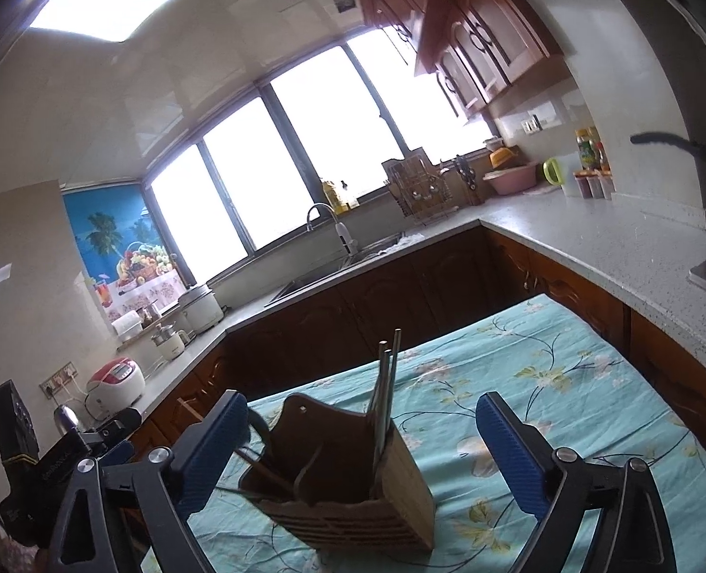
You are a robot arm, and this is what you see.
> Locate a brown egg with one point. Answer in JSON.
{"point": null}
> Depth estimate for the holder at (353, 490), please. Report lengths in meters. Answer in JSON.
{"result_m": 0.19}
